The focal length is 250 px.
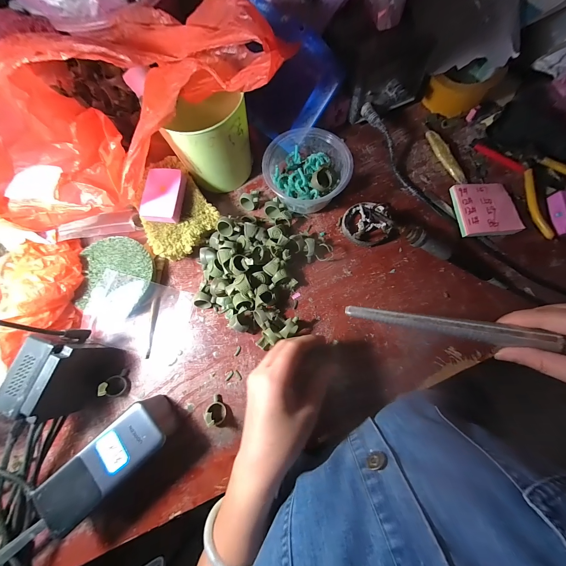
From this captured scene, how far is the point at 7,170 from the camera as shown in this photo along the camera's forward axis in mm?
253

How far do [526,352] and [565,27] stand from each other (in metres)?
0.494

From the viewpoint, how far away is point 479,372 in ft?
1.401

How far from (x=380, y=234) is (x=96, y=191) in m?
0.373

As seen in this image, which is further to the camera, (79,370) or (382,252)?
(382,252)

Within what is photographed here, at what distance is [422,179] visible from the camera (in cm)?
37.2

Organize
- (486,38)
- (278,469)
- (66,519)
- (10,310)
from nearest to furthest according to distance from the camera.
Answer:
(278,469), (66,519), (10,310), (486,38)

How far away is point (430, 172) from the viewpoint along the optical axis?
0.375m

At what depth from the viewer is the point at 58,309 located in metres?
0.303

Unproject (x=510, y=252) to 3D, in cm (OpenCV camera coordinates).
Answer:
(31.1, -4.1, 33.8)

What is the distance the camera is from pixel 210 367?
317 millimetres

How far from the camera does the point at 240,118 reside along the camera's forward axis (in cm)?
29.0

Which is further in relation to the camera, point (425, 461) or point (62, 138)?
point (62, 138)

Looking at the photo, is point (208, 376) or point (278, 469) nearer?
point (278, 469)

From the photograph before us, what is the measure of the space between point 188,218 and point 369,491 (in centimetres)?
34.3

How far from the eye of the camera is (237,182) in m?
0.373

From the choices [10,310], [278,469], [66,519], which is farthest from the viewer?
[10,310]

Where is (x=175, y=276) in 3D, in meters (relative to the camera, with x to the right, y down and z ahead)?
(-0.153, -0.010, 0.351)

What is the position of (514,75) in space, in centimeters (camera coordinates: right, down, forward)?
(38.3, -34.3, 40.9)

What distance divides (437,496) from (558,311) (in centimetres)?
18.7

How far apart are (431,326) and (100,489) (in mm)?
365

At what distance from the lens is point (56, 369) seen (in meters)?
0.249

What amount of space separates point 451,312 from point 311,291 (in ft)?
0.611
